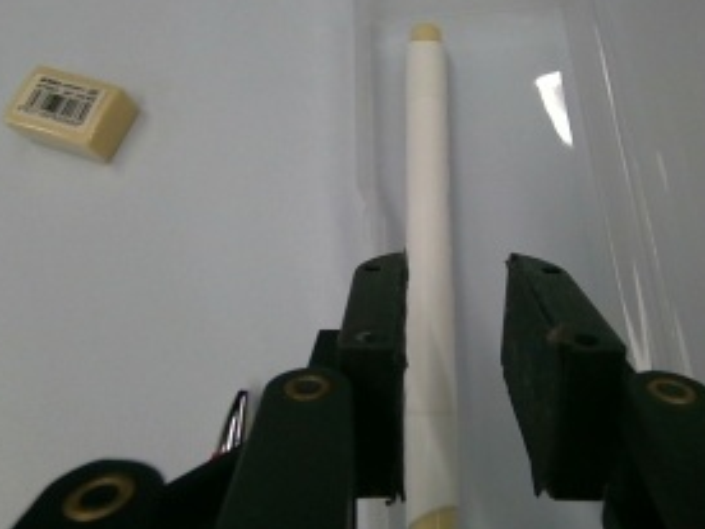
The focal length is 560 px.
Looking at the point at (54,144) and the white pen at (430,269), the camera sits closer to the white pen at (430,269).
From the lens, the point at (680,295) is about 144 millimetres away.
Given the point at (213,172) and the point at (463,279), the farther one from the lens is the point at (213,172).
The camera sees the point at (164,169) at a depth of 184 millimetres.
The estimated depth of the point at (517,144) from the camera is 167 millimetres.
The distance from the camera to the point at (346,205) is 169 millimetres.
